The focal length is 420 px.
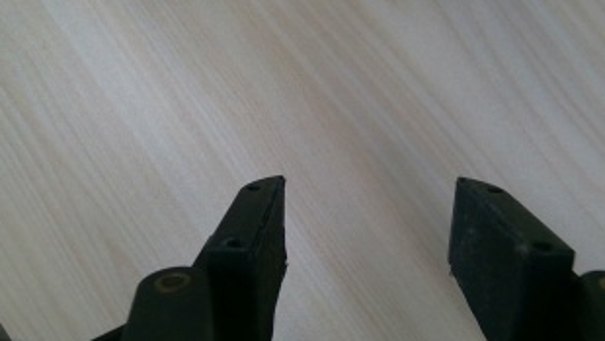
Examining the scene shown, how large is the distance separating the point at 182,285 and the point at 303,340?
130 millimetres

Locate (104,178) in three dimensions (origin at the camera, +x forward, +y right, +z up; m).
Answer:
(0.200, -0.091, -0.004)

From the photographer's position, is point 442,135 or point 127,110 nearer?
point 442,135

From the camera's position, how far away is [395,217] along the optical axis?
180mm

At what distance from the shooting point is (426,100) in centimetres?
18.0

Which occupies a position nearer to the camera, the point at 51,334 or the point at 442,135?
the point at 442,135

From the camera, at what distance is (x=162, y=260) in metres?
0.20

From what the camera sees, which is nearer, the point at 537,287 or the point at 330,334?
the point at 537,287

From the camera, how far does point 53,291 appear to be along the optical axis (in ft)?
0.67

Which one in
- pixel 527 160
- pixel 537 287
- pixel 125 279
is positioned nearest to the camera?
pixel 537 287

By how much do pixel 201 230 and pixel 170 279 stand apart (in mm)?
124

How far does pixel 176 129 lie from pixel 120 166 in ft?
0.10

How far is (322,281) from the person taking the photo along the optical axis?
184 mm

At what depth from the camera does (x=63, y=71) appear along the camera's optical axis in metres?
0.20

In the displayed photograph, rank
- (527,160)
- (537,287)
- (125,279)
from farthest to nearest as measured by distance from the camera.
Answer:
(125,279) > (527,160) > (537,287)

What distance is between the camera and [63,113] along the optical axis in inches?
8.04

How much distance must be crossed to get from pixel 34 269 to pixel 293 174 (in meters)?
0.13

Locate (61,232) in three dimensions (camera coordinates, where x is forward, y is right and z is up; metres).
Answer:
(0.203, -0.112, -0.029)

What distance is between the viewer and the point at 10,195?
0.21 meters

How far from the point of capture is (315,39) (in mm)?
187

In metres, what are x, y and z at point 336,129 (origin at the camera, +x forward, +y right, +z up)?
(0.185, 0.015, 0.018)

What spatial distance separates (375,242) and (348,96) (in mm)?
65

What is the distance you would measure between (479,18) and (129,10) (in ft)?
0.51
